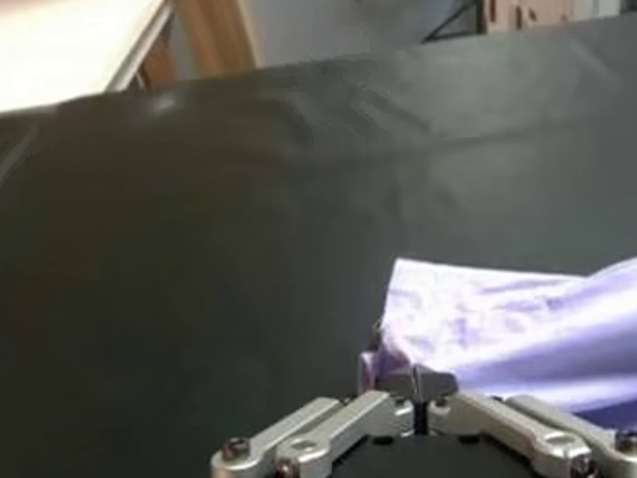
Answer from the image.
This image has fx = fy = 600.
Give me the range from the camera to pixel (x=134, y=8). 88 centimetres
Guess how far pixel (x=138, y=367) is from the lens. 33 centimetres
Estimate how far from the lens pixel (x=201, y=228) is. 42 centimetres
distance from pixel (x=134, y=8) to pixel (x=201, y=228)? 59 centimetres
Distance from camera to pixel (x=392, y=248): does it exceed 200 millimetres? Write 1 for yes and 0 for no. 1
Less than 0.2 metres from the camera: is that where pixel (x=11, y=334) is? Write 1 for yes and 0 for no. 0
